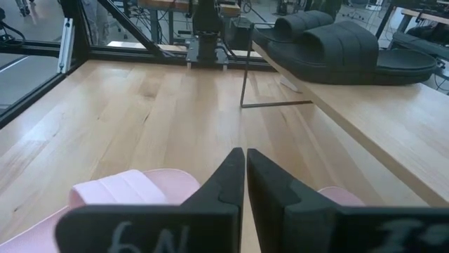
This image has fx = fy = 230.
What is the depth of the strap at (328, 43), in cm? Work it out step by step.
True size ≈ 10.2 cm
Edges: (301, 41), (378, 47)
Size in the image = √((378 − 301)² + (47 − 41)²) = 77 px
Distance = focal length × true size / size in the image = 230 × 10.2 / 77 = 30.5 cm
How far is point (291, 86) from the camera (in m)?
0.625
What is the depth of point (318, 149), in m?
0.427
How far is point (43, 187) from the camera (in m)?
0.308
